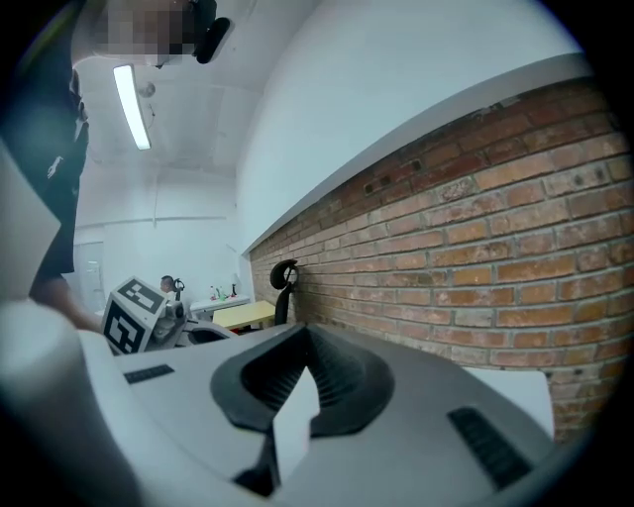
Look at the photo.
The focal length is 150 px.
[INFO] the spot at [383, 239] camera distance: 0.5 metres
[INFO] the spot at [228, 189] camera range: 2.3 metres
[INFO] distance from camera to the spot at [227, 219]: 2.3 metres
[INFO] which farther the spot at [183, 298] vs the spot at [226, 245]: the spot at [226, 245]
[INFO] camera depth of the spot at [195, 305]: 1.5 metres
